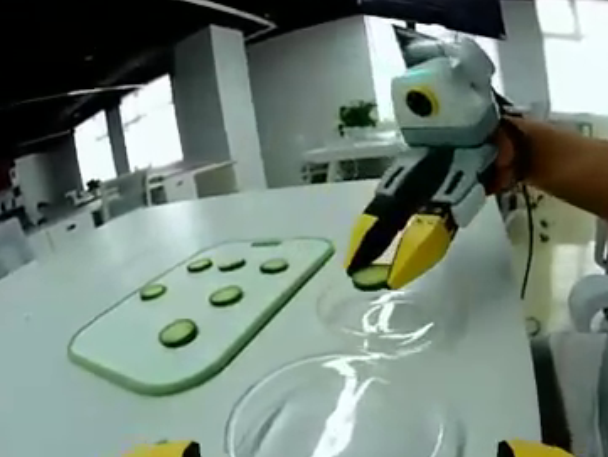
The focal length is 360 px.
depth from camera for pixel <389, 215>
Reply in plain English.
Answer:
It's 10.4 inches away.
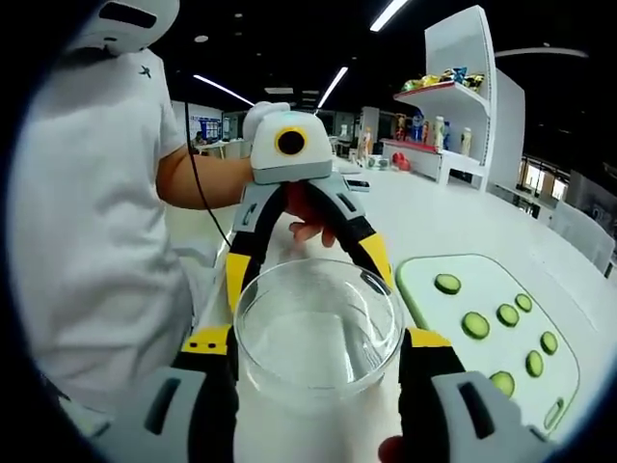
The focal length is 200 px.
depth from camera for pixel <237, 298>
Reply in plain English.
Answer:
It's 5.0 inches away.
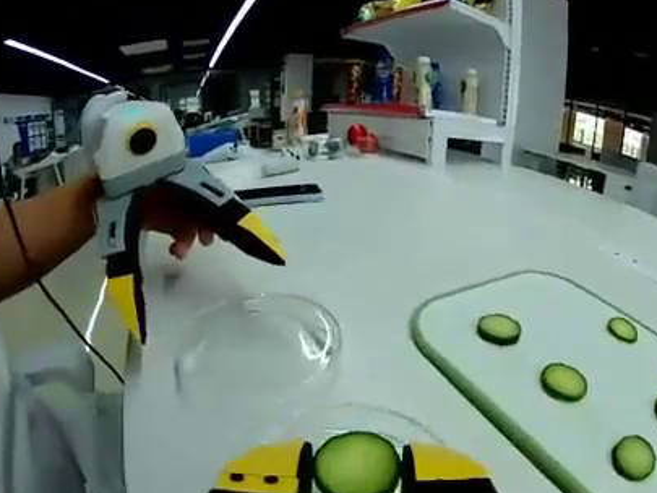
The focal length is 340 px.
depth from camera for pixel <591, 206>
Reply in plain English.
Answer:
It's 24.8 inches away.
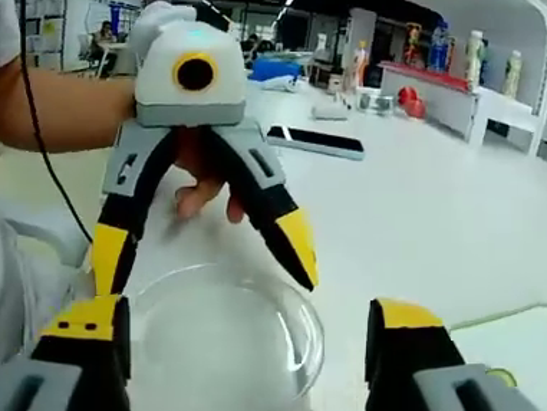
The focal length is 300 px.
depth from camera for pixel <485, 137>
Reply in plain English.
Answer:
It's 35.8 inches away.
